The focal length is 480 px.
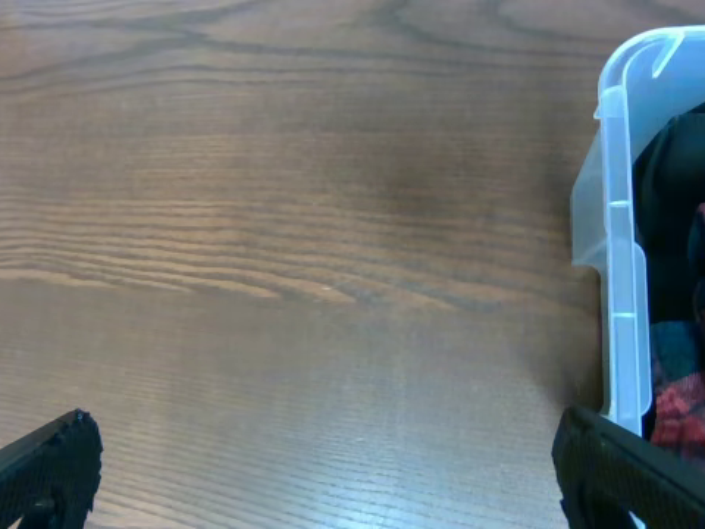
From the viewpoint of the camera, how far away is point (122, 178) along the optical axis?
17.09 inches

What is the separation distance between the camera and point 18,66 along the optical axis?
1.612 feet

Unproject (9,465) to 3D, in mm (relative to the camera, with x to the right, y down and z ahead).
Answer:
(-51, 30, 66)

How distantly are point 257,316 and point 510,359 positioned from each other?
0.631 feet

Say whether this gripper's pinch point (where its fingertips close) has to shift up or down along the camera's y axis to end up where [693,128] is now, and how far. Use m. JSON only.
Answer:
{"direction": "up", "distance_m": 0.105}

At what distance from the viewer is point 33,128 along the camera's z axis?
1.537ft

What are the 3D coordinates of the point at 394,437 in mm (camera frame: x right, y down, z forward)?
(29, 124, 344)

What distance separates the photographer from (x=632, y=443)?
0.08 metres

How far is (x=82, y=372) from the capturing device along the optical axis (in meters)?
0.40

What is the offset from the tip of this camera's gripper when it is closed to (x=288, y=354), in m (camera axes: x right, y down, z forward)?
(-0.042, 0.037, 0.275)

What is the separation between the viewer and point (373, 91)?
407mm

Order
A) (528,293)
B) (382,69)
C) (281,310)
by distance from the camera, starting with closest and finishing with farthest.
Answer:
(528,293) < (281,310) < (382,69)

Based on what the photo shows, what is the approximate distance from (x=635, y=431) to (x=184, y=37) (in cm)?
47.9

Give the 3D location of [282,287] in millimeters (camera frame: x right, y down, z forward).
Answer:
(-57, 18, 383)

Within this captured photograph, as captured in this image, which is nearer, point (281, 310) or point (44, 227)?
point (281, 310)

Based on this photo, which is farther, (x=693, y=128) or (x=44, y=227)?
(x=44, y=227)

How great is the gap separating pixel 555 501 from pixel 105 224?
1.391ft

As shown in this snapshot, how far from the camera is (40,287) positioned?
42.5 cm

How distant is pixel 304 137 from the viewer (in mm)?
409

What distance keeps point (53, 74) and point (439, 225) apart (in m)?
0.43

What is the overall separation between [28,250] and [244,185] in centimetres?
22.8

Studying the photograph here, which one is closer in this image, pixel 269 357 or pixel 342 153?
pixel 269 357

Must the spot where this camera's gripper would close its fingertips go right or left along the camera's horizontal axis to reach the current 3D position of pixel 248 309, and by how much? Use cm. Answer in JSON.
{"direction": "left", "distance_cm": 7.7}

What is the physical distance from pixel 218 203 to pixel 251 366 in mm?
144

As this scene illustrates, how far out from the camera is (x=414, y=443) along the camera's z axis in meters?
0.34

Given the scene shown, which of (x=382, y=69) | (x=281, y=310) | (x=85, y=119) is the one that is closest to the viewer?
(x=281, y=310)

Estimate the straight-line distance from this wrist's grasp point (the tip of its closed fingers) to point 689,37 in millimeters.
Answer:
256
